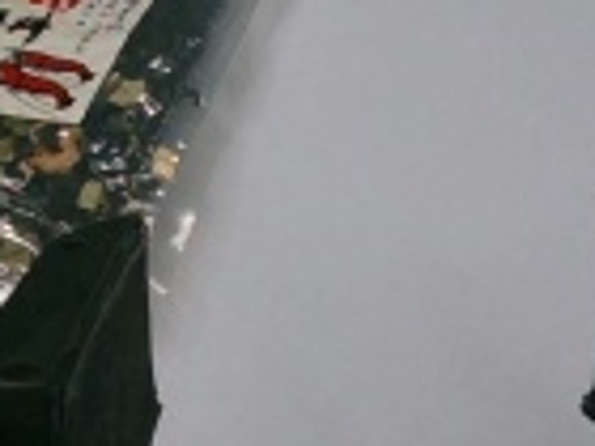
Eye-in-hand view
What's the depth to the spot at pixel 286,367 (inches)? 10.6 inches
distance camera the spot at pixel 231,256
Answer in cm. 29.8 centimeters
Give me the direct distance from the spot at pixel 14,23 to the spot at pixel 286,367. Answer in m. 0.180 meters
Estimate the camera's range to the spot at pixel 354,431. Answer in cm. 25.3 centimeters
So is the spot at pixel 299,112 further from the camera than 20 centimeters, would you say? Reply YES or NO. YES
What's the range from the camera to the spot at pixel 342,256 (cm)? 29.5 centimeters
